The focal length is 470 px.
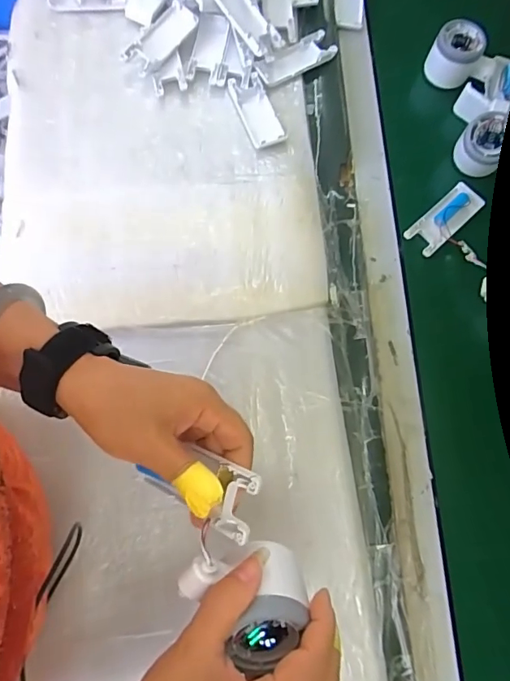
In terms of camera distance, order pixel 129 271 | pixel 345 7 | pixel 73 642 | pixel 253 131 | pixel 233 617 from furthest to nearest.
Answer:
pixel 345 7, pixel 253 131, pixel 129 271, pixel 73 642, pixel 233 617

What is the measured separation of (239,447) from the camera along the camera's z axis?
29.4 centimetres

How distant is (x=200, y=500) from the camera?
270mm

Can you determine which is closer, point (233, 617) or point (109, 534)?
point (233, 617)

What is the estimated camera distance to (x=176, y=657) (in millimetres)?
246

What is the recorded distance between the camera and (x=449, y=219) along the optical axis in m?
0.559

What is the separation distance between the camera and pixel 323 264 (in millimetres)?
525

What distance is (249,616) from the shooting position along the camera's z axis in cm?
26.3

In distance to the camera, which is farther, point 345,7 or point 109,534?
point 345,7

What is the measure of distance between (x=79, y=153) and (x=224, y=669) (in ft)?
1.737

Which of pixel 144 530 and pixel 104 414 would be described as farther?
pixel 144 530

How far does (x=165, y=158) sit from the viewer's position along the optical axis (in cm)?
55.4

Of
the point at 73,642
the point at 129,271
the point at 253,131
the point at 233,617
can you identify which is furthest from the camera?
the point at 253,131

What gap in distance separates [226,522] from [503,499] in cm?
76.3

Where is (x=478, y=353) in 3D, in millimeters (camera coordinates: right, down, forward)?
(427, 24, 899)

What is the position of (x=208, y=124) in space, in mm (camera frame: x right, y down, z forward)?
(-57, -262, 573)

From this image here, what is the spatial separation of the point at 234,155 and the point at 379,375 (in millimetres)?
306

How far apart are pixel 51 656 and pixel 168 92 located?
1.997ft

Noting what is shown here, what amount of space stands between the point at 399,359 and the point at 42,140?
48.1 centimetres

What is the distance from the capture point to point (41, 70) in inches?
22.82

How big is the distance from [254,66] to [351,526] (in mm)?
550

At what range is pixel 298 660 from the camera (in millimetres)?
245

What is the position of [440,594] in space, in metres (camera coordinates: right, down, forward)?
(0.176, 0.240, 0.446)
